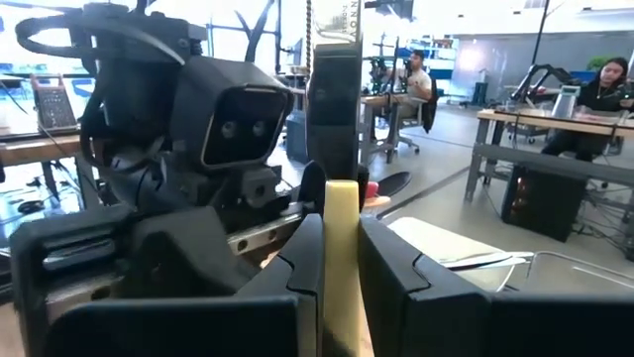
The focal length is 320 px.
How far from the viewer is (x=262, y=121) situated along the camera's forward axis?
0.17 metres

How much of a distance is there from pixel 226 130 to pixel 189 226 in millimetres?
61

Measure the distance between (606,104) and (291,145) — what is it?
3079 millimetres

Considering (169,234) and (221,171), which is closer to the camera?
(169,234)

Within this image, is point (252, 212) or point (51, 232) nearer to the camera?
point (51, 232)

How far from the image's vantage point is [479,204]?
3034mm

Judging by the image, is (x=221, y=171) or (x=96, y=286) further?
(x=221, y=171)

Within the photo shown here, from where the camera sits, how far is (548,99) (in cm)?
302.8

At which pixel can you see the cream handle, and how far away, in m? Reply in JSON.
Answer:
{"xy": [341, 214], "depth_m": 0.100}

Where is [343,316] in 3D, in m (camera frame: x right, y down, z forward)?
(0.008, 0.040, 0.093)

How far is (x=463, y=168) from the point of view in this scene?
4053 mm

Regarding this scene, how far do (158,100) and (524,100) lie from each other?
3.53 m

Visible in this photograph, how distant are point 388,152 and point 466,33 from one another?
2.24 meters

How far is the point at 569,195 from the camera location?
93.93 inches

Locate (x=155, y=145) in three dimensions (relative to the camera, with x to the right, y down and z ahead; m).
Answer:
(-0.096, -0.019, 0.192)

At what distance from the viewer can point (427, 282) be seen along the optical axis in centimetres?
6.4

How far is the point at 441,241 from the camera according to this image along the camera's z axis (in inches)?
22.65

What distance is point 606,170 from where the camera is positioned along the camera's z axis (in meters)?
2.29
